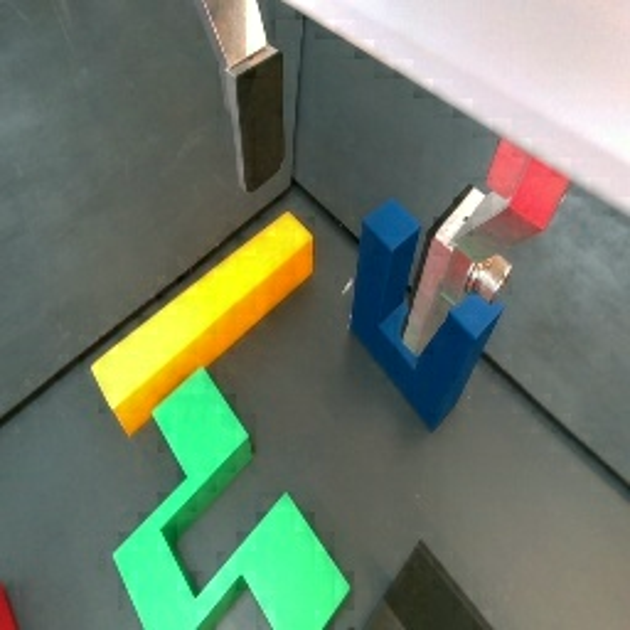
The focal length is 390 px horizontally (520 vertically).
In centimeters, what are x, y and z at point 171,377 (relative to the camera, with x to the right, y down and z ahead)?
(-10.8, 3.6, 30.5)

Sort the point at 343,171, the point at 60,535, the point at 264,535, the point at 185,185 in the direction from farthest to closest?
the point at 343,171, the point at 185,185, the point at 60,535, the point at 264,535

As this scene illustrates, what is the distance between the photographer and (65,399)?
1.040 ft

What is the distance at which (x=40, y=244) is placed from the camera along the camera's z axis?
310 millimetres

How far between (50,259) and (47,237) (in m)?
0.014

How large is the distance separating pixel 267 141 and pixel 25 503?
27.0 centimetres

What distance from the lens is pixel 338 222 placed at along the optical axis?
0.417m

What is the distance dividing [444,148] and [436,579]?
0.884 feet

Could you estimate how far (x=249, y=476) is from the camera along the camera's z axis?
0.291 meters

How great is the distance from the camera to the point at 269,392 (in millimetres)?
323

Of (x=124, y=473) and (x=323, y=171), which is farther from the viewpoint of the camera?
(x=323, y=171)

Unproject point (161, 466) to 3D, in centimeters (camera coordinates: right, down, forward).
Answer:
(-11.2, 8.5, 29.3)

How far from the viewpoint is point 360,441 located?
30.4 cm

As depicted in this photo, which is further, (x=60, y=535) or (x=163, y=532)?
(x=60, y=535)

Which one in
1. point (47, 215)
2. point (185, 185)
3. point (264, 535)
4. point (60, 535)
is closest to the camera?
point (264, 535)

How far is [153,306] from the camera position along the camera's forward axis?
36.2 cm

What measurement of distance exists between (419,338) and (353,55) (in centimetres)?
34.8

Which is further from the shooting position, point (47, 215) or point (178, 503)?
point (47, 215)

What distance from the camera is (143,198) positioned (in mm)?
351

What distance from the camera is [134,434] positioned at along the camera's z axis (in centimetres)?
30.4

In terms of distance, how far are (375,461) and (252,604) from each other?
4.54 inches

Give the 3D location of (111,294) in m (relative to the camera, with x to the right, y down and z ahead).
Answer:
(-0.173, -0.016, 0.340)

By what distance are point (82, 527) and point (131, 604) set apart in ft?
0.188
